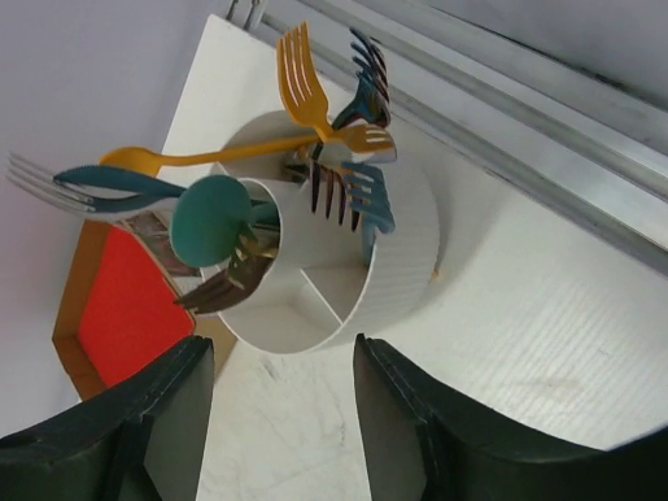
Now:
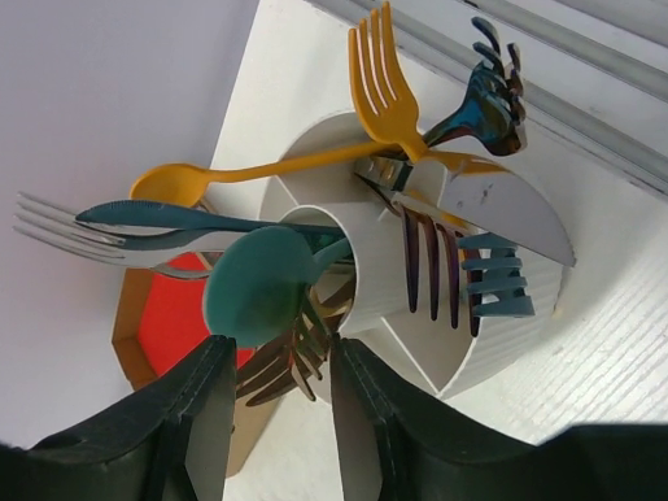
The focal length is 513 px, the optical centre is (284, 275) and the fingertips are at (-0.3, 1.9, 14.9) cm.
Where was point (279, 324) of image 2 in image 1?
[222, 247]
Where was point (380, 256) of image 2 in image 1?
[300, 216]
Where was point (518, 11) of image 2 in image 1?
[410, 47]
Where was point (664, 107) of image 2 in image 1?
[510, 121]
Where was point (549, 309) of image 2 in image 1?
[429, 268]
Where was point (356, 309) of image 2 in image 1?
[279, 258]
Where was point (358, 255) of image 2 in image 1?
[283, 216]
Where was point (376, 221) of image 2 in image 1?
[298, 192]
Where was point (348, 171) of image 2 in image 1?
[275, 162]
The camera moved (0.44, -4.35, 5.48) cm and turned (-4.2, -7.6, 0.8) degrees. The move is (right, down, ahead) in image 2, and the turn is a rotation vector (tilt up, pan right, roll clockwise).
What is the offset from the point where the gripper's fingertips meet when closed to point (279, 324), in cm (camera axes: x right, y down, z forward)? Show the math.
Match in image 1: (222, 247)
Lens distortion: small
Corrected for the turn = (222, 247) rotated by (4.2, 7.6, -0.8) degrees = (290, 210)
Shift in y = 210 − 324 = -114 px
Pixels from centre = 210 − 275 = -65 px
Depth = (focal length × move down − pixels from centre × move ahead) / shift = (513 × (-4.35) − (-65) × 5.48) / (-114) = (-2231.55 − (-356.2)) / (-114) = -1875.35 / (-114) = 16.5 cm
Right of the camera = (x − centre x) × depth / focal length = (279 − 284) × 16.5 / 513 = -0.2 cm
Down from the camera = (y − centre y) × depth / focal length = (324 − 275) × 16.5 / 513 = 1.6 cm
Offset = (right, down, depth) − fingertips = (-0.2, 1.6, 16.5) − (-0.3, 1.9, 14.9) = (0.1, -0.3, 1.6) cm
Between the fingers? maybe
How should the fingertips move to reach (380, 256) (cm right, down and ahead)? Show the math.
Match in image 1: (300, 216)
Lens distortion: small
Corrected for the turn = (300, 216) rotated by (4.2, 7.6, -0.8) degrees = (368, 176)
Shift in y = 176 − 256 = -80 px
Pixels from centre = 176 − 275 = -99 px
Depth = (focal length × move down − pixels from centre × move ahead) / shift = (513 × (-4.35) − (-99) × 5.48) / (-80) = (-2231.55 − (-542.52)) / (-80) = -1689.03 / (-80) = 21.1 cm
Right of the camera = (x − centre x) × depth / focal length = (380 − 284) × 21.1 / 513 = 3.9 cm
Down from the camera = (y − centre y) × depth / focal length = (256 − 275) × 21.1 / 513 = -0.8 cm
Offset = (right, down, depth) − fingertips = (3.9, -0.8, 21.1) − (-0.3, 1.9, 14.9) = (4.2, -2.7, 6.2) cm
Between the fingers? no
